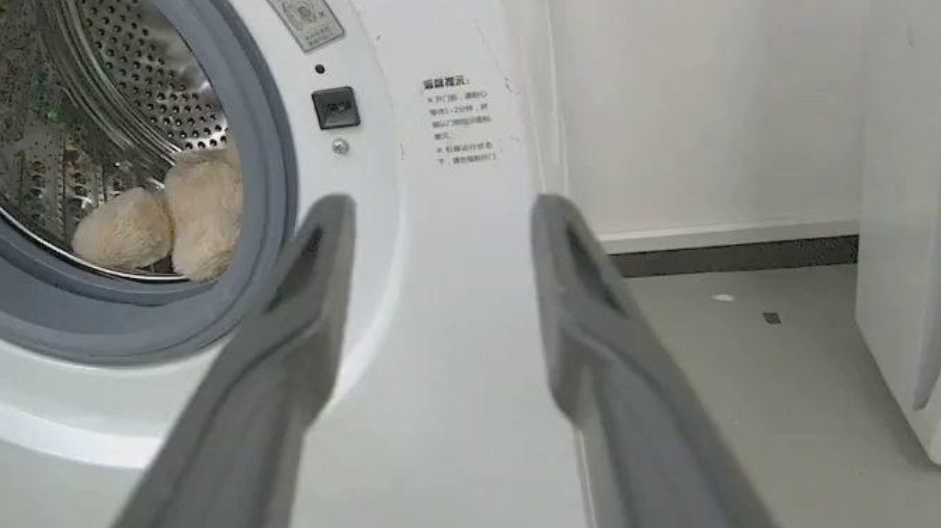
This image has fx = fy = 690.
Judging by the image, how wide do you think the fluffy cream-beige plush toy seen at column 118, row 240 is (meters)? 0.081 m or so.
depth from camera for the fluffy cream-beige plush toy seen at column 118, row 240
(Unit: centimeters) 58.2 cm or so.
